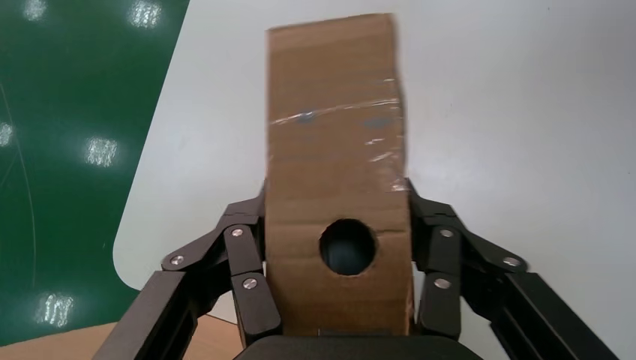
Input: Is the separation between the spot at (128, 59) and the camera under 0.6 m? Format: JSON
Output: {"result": true}
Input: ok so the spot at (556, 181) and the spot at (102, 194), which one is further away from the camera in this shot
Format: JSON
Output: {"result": "spot at (102, 194)"}
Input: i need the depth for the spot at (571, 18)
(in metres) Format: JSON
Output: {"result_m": 0.35}
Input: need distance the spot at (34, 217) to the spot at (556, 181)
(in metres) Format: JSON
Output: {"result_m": 0.60}
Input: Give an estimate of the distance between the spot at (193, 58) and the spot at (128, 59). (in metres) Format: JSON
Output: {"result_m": 0.09}
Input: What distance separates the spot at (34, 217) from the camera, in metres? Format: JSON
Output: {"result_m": 0.40}
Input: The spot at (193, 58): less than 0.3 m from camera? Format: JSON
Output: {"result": false}
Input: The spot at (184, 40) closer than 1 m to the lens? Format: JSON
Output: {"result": true}
